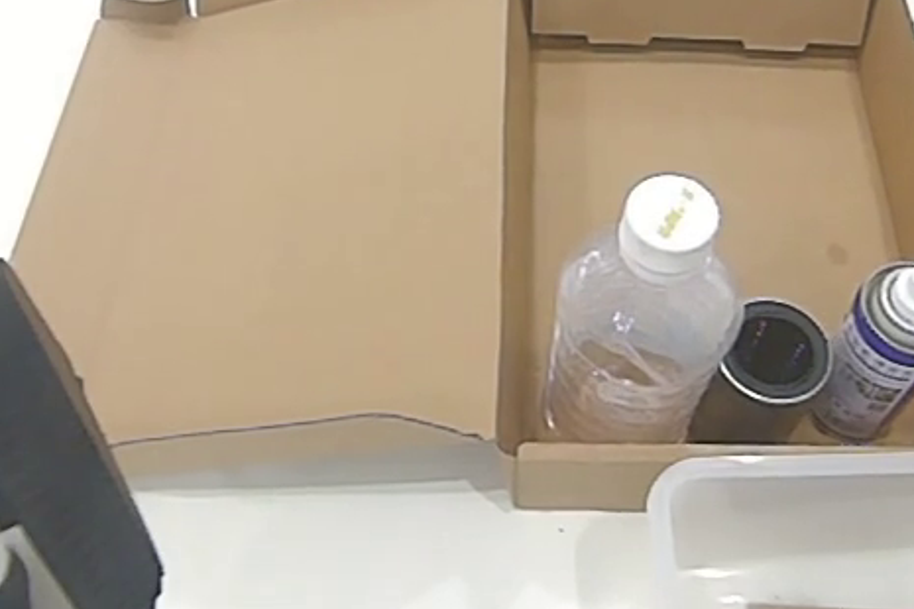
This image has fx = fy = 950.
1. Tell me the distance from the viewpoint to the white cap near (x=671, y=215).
The white cap near (x=671, y=215) lies at roughly 0.298 m from the camera.
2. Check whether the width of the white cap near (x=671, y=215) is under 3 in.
Yes.
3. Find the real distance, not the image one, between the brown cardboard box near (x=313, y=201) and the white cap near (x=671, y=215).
Straight-line distance, the brown cardboard box near (x=313, y=201) to the white cap near (x=671, y=215): 0.233 m.
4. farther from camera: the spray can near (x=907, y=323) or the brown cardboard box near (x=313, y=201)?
Between the spray can near (x=907, y=323) and the brown cardboard box near (x=313, y=201), the more distant from the lens is the brown cardboard box.
